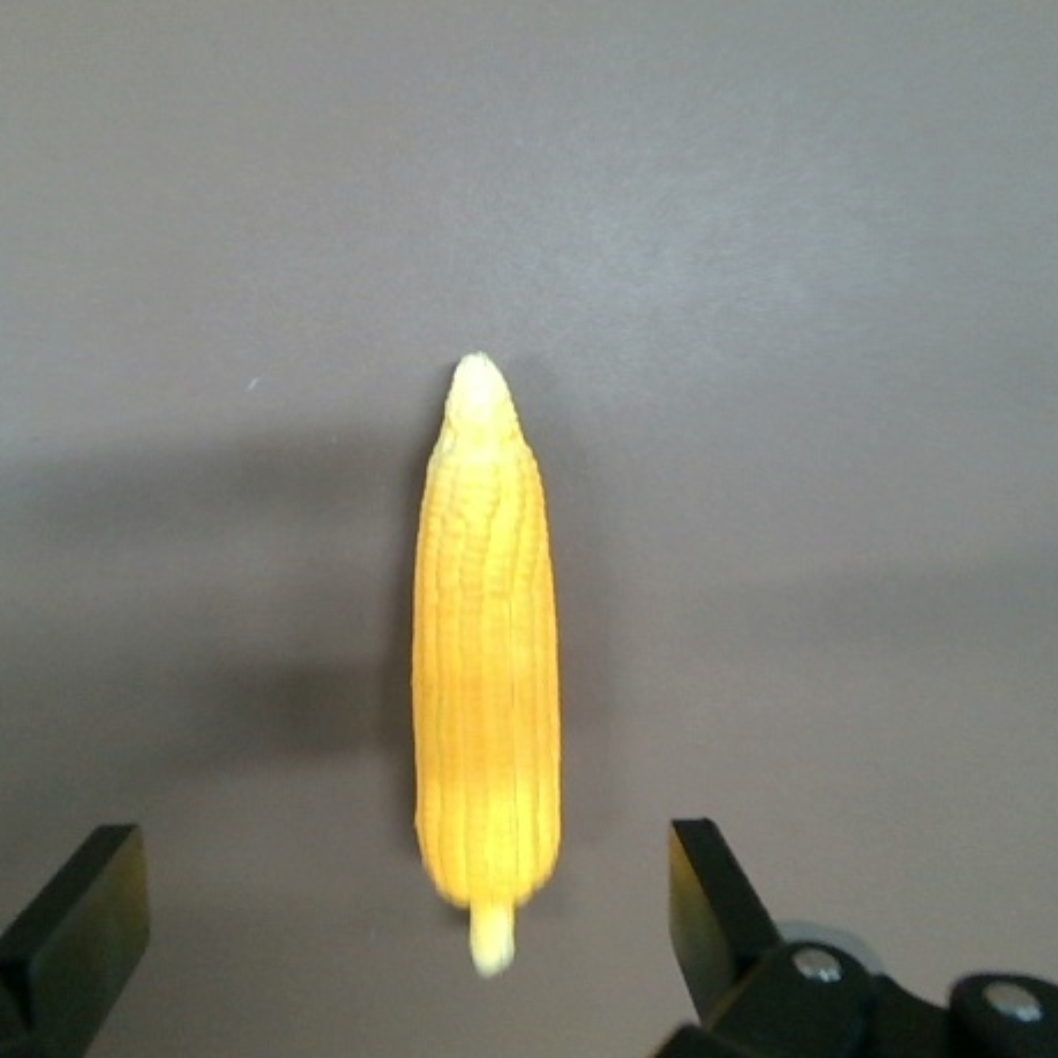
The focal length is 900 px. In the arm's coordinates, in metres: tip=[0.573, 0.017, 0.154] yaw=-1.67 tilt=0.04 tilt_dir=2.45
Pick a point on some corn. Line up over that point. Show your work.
Corn: at (487, 699)
Going straight down, the gripper lands at: (438, 651)
Offset right in the image ~ 0.015 m
Offset up in the image ~ -0.015 m
Image right, in the arm's axes = (cos(yaw), sin(yaw)) = (cos(-1.67), sin(-1.67)) = (-0.099, -0.995)
Image up, in the arm's axes = (-sin(yaw), cos(yaw)) = (0.995, -0.099)
Move = offset right * image right + offset up * image up = 0.015 * (-0.099, -0.995) + (-0.015) * (0.995, -0.099) = (-0.016, -0.013) m
Target = tip + move = (0.573, 0.017) + (-0.016, -0.013) = (0.557, 0.004) m
Distance to move = sqrt((-0.016)**2 + (-0.013)**2) = 0.021 m
Lined up before moving (within 0.02 m)? 0.021 >= 0.02, so no
